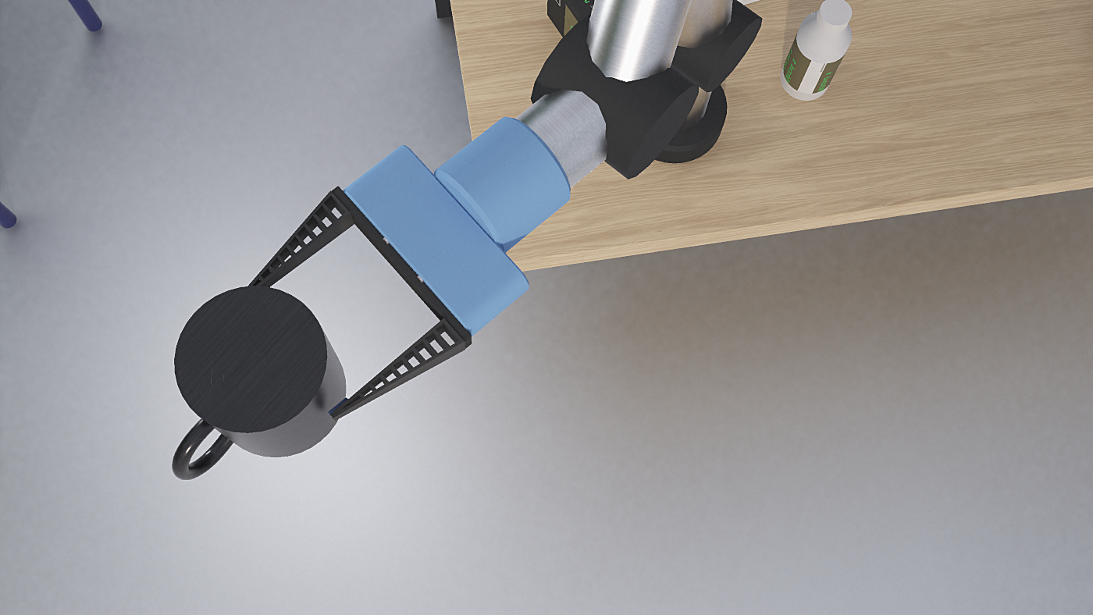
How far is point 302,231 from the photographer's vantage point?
0.744 metres

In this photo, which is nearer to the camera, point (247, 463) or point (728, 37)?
point (728, 37)

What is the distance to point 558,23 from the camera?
1.193 m

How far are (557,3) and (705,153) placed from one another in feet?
0.701

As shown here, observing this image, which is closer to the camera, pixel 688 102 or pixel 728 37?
pixel 688 102

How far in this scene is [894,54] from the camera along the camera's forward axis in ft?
3.953

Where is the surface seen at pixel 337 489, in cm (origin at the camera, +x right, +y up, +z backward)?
(-32.0, -27.9, -176.1)

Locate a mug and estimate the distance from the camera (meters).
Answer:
(255, 377), 0.673 meters

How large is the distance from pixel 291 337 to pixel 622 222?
20.64 inches

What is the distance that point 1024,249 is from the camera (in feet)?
6.237

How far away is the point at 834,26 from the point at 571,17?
10.13 inches

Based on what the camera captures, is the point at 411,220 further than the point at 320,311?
No

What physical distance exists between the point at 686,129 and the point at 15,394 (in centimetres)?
121.5

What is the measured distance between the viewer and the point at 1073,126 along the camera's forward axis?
118.2 cm

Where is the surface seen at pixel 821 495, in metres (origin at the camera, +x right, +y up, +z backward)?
(0.424, -0.290, -1.771)

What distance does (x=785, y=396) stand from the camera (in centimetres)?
181.8

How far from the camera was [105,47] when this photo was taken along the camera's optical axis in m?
1.987

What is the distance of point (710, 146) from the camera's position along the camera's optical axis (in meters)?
1.152
